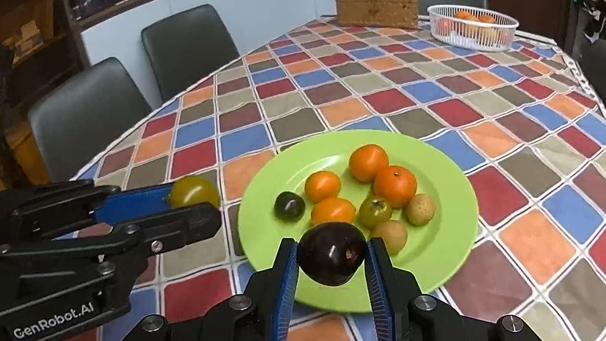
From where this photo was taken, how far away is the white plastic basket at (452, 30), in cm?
67.1 centimeters
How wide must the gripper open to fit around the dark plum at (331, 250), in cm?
2.6 centimeters
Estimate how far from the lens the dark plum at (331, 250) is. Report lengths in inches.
4.4 inches
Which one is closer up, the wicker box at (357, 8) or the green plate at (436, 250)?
the green plate
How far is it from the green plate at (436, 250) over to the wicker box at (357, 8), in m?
0.823 meters
